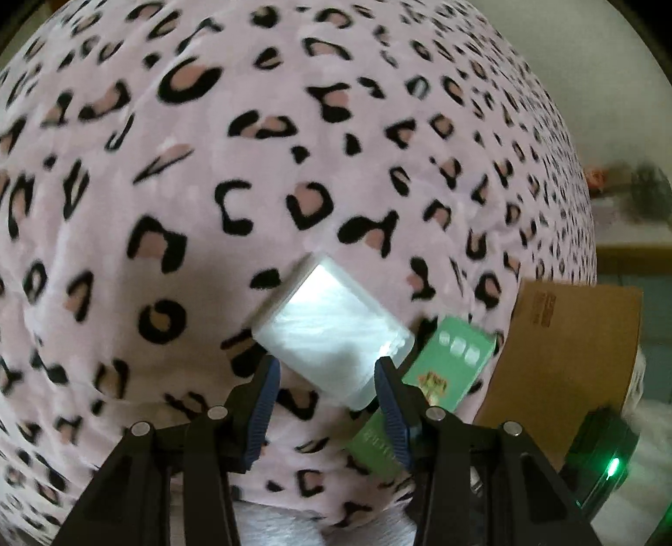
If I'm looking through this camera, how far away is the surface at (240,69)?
about 0.129 meters
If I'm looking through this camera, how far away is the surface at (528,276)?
about 0.263 meters
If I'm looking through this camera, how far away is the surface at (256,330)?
about 0.130 meters
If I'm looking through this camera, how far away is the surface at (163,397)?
about 0.122 meters
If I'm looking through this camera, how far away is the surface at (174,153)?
about 0.122 meters
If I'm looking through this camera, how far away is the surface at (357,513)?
about 0.179 meters
